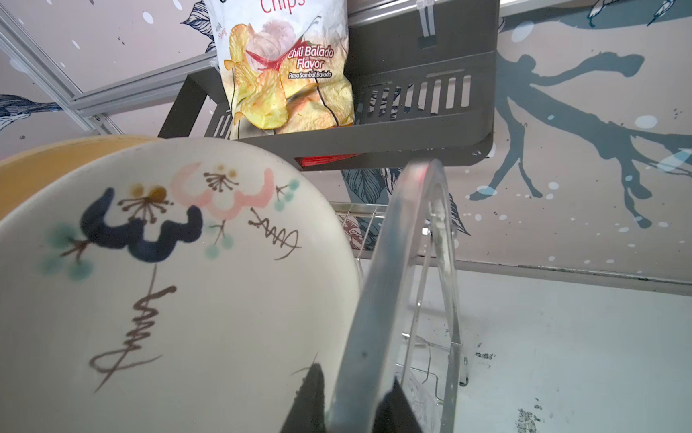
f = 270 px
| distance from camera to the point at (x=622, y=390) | 34.3cm |
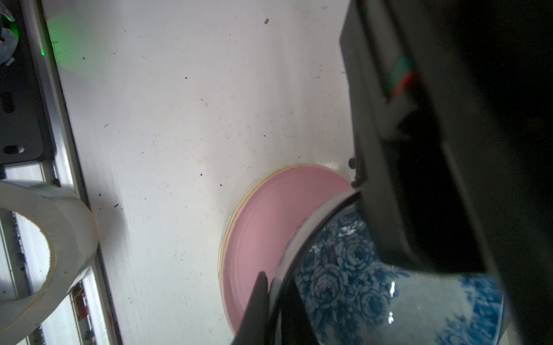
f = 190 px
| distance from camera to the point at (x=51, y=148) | 16.8cm |
